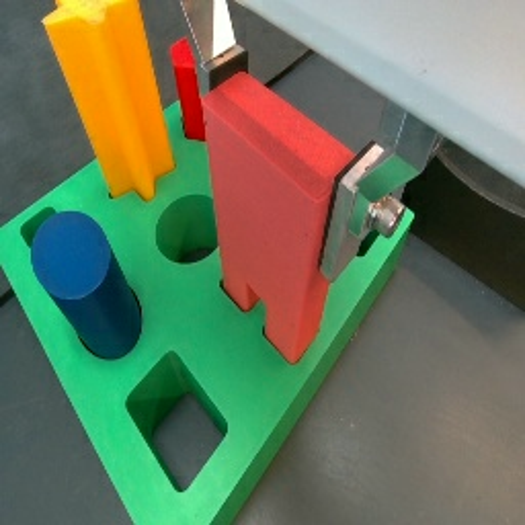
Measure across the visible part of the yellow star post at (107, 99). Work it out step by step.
True size ~ 5.2 cm
Opposite edges: (76, 106), (156, 88)
Size in the image = sqrt((156 - 76)**2 + (106 - 88)**2) = 82 px
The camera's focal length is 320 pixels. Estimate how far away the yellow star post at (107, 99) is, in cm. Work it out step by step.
Distance from the camera = focal length * true size / size in the image = 320 * 5.2 / 82 = 20.3 cm
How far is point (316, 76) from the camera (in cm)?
42.4
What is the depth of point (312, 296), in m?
0.153
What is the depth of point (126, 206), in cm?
25.1
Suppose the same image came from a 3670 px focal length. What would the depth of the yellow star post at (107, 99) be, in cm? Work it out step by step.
Distance from the camera = focal length * true size / size in the image = 3670 * 5.2 / 82 = 232.7 cm
